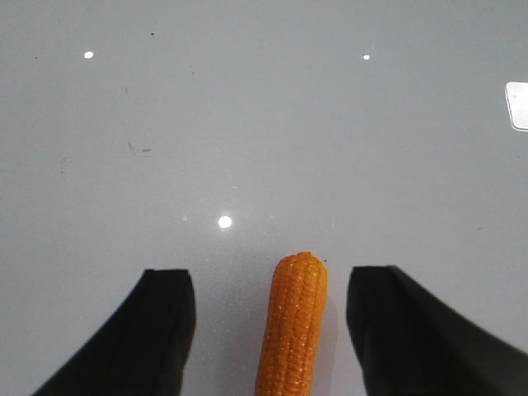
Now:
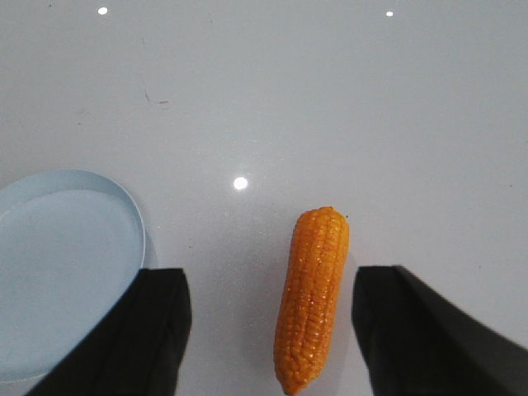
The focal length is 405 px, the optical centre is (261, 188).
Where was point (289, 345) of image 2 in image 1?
[270, 395]
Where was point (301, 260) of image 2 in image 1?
[280, 307]
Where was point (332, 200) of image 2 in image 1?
[311, 245]
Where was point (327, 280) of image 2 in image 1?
[305, 327]
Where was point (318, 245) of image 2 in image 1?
[296, 291]
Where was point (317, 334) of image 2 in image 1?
[297, 383]
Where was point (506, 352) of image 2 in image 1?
on the gripper
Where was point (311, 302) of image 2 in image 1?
[290, 350]
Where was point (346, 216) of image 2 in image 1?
[323, 261]
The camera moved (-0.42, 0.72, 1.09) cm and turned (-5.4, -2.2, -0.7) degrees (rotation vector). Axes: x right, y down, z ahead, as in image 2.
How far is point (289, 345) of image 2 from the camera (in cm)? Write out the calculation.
Same point in image 1: (270, 395)
Lens distortion: small
Without the rotation = (270, 395) rotated by (5.4, 2.2, 0.7) degrees = (283, 349)
Parallax in x = 283 - 289 = -6 px, too small to triangulate
Depth ≈ 27.5 cm
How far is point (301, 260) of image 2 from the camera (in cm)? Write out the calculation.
Same point in image 1: (280, 307)
Lens distortion: small
Without the rotation = (280, 307) rotated by (5.4, 2.2, 0.7) degrees = (294, 267)
Parallax in x = 294 - 301 = -7 px, too small to triangulate
Depth ≈ 29.6 cm
